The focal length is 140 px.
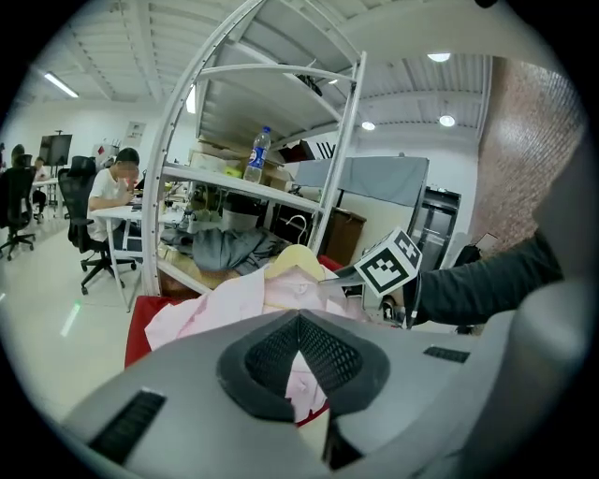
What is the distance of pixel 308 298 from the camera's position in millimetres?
284

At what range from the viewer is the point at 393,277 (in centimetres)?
15.8

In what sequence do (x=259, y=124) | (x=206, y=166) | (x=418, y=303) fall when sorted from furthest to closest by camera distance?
1. (x=259, y=124)
2. (x=206, y=166)
3. (x=418, y=303)

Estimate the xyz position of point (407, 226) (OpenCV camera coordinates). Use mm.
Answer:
(1068, -92, 1193)

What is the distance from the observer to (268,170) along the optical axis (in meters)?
0.651

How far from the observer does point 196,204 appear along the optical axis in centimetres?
155.2

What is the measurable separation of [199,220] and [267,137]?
3.681 ft

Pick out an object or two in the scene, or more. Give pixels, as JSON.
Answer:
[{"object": "garment", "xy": [243, 304]}]

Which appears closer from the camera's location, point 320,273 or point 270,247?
point 320,273

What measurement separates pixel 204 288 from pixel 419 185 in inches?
70.30

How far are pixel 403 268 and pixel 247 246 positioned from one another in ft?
1.532

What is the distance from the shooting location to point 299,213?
1.641m

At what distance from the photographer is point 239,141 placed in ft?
3.420

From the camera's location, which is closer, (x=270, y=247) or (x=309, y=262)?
(x=309, y=262)

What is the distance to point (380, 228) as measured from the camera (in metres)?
1.384

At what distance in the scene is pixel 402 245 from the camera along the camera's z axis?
16.1 cm

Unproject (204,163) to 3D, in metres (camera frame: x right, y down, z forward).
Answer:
(-0.274, -0.211, 0.336)

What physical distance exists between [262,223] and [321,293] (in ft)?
10.243
